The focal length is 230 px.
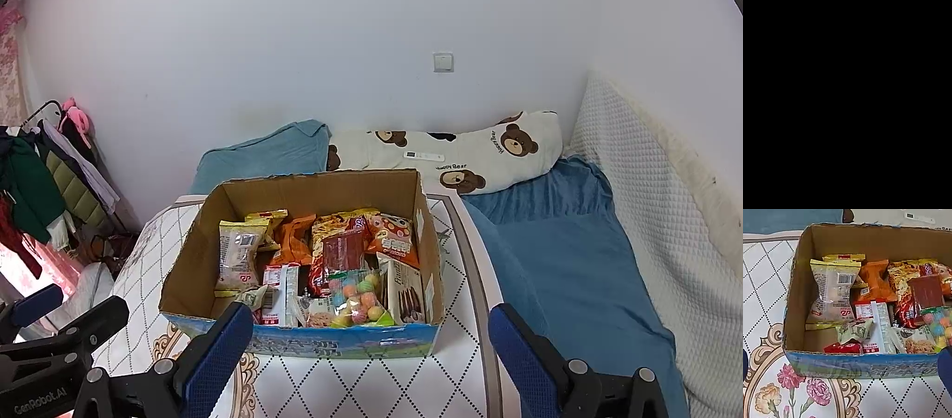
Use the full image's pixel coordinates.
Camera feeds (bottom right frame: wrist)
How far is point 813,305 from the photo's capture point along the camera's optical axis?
39.1 centimetres

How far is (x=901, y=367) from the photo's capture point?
12.01 inches

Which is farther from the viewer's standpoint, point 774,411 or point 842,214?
point 842,214

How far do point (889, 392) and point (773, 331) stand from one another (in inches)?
8.62

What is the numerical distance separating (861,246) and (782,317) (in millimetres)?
203

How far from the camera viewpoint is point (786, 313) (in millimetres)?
286

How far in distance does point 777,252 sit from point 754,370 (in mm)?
263

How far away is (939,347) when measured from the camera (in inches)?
13.17

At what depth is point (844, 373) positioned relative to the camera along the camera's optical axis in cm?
33.3

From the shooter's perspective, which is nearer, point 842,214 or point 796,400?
point 796,400

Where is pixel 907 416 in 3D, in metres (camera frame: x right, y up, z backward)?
(0.093, -0.162, -0.330)

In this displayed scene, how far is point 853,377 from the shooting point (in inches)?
13.79

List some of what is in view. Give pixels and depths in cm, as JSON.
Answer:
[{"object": "pale bun packet", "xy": [833, 293], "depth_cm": 37.8}]

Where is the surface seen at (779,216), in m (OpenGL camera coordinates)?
(-0.351, 0.490, -1.087)

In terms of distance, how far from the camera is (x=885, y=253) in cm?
45.1

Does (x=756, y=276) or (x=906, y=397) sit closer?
(x=906, y=397)

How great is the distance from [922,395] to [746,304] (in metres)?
0.352

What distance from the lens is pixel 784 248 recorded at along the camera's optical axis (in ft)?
1.613
